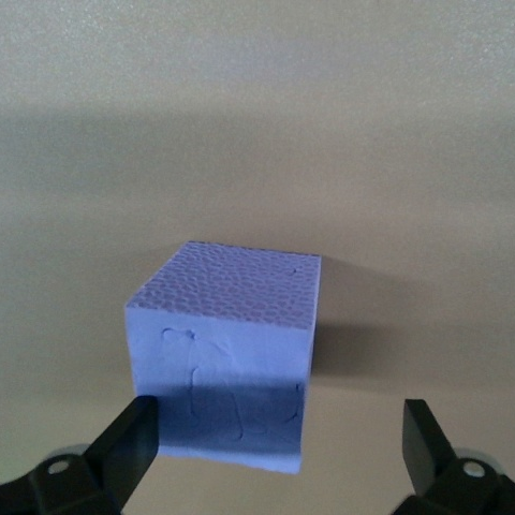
In this camera frame, is the small matte purple foam cube above or below where the gripper is pointing, i.e. should it move up or down?
[A] down
[B] up
[B]
Please report the left/right offset of the small matte purple foam cube from the gripper. Answer in centimetres.
1.6 cm left.
